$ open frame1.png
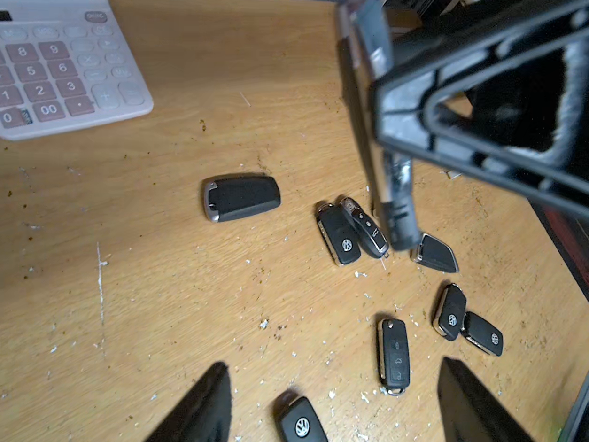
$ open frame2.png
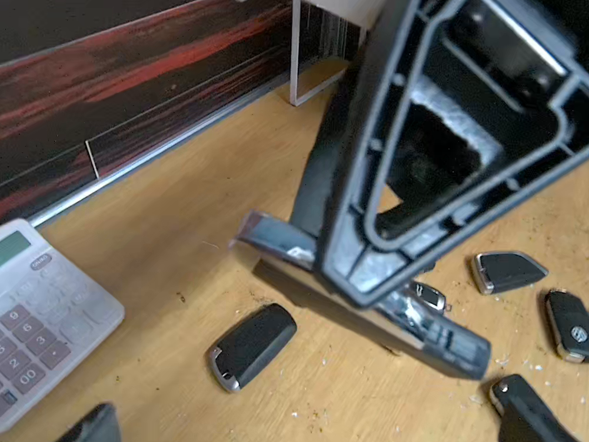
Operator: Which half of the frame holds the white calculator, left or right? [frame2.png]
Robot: left
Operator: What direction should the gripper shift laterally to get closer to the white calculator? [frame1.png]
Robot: left
